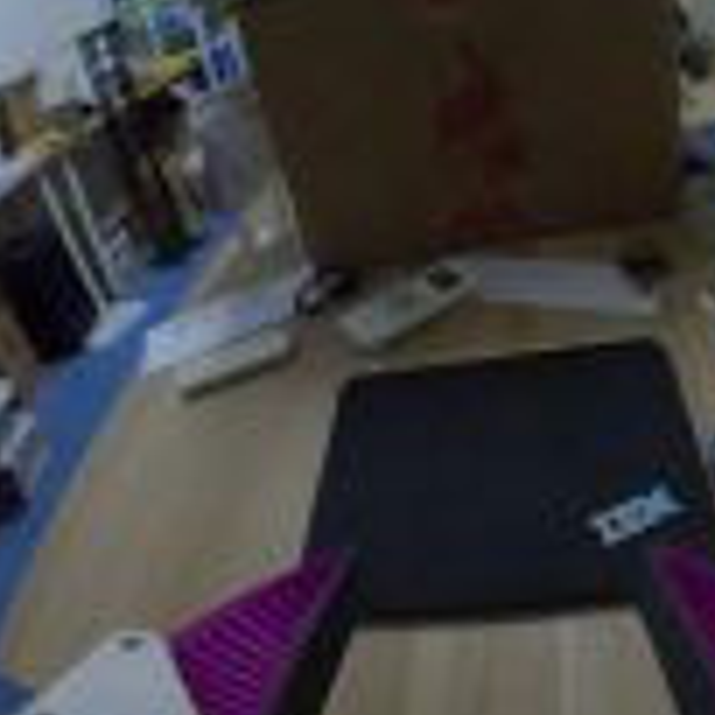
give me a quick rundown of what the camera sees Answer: A light wood table with a flat black item in front, a couple of pale remote-like devices, papers and small dark objects behind it, and a big brown box at the back. Purple and black gripper fingers show at the bottom edge. On the left there's a blue floor and another cluttered desk area.
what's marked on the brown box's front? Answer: It has blurry red patches running down the front.
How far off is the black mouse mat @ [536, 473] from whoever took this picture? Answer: 381 mm from the camera.
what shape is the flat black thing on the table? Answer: It's roughly rectangular with rounded corners.
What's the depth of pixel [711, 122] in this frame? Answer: That's 698 mm.
